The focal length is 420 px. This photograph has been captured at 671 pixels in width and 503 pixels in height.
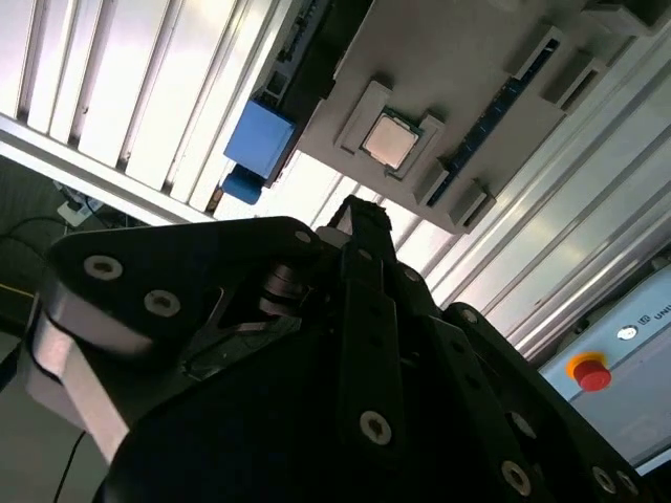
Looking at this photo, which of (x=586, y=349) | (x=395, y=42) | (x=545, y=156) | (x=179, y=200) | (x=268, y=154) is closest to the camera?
(x=268, y=154)

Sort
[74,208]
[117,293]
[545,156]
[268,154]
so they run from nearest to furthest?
[117,293] < [268,154] < [545,156] < [74,208]

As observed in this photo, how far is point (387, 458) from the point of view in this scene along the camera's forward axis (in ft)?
0.198

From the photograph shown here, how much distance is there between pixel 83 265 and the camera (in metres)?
0.071

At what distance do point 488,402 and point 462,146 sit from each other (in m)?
0.265

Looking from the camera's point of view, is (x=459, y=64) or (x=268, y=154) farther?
(x=459, y=64)

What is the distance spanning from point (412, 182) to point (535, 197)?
0.357 ft

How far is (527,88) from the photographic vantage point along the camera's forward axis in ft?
0.964

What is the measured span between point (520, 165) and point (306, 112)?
0.755 ft

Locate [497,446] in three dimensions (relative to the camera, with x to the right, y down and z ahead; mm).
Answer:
(28, 34, 71)

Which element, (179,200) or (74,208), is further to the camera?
(74,208)

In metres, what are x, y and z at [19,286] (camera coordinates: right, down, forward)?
(-1.119, 0.132, 1.464)

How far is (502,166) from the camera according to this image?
328 mm

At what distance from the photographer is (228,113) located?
0.322 metres

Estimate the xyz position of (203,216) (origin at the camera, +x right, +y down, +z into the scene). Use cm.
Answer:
(-11.5, -2.9, 36.9)

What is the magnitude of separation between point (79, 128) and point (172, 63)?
0.331ft

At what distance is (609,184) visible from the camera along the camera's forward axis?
1.122 ft

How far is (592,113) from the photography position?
1.026 feet

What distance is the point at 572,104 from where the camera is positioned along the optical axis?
0.281m

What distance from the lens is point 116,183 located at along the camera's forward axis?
35.4 cm

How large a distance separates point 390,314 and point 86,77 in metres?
0.329

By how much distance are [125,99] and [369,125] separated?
18.9cm
